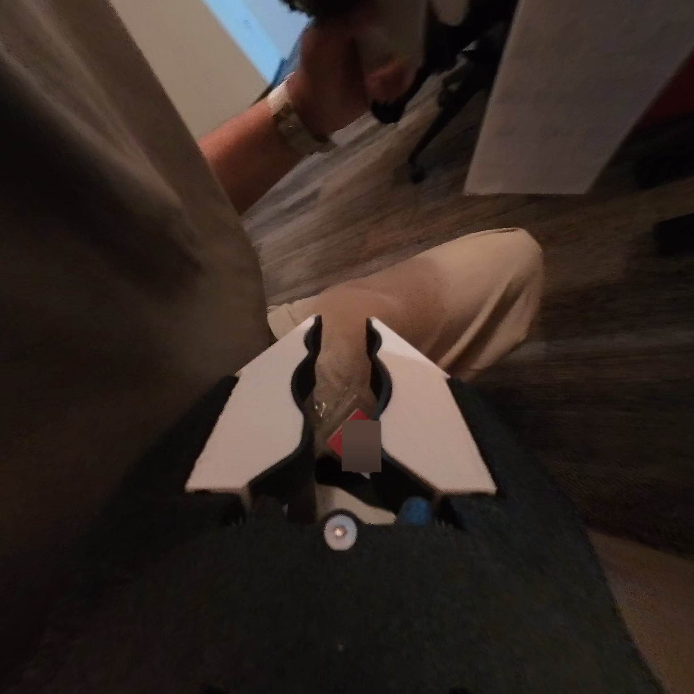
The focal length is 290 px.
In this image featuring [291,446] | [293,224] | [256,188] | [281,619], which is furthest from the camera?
[293,224]

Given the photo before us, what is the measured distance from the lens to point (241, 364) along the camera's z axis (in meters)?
0.172

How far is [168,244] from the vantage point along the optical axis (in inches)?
5.79

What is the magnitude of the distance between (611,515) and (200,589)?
0.784 m

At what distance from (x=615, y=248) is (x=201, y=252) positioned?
92.9 centimetres

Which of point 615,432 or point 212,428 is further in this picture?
point 615,432

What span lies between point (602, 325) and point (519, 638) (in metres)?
0.848

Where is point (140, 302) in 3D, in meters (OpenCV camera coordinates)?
(-0.091, -0.019, 0.128)

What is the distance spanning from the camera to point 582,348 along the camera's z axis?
678 mm

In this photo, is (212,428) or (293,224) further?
(293,224)

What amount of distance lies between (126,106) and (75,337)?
0.124 meters

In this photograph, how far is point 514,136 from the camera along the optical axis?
0.433m

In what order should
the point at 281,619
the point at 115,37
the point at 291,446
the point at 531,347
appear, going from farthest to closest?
the point at 531,347 > the point at 115,37 > the point at 291,446 > the point at 281,619

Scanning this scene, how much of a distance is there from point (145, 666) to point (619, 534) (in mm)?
791

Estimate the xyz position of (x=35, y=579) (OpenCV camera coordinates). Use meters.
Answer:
(-0.096, 0.072, 0.090)

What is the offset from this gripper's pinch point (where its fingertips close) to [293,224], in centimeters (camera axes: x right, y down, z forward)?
(-33.1, -74.7, 165.5)

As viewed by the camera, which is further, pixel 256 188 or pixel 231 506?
pixel 256 188

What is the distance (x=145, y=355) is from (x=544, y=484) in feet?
0.478

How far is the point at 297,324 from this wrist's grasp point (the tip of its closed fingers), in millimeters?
160

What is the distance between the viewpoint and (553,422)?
662 mm

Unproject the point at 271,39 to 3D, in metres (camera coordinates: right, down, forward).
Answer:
(-0.800, -3.275, 3.105)

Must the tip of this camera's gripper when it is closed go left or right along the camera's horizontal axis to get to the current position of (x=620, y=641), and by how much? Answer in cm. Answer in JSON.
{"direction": "right", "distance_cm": 4.1}

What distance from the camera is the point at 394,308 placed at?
0.946ft

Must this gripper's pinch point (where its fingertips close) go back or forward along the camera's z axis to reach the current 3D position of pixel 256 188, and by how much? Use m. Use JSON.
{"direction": "forward", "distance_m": 0.137}

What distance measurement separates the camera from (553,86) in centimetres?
36.3

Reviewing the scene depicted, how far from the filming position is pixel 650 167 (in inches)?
28.30

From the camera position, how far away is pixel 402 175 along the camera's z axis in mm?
1300
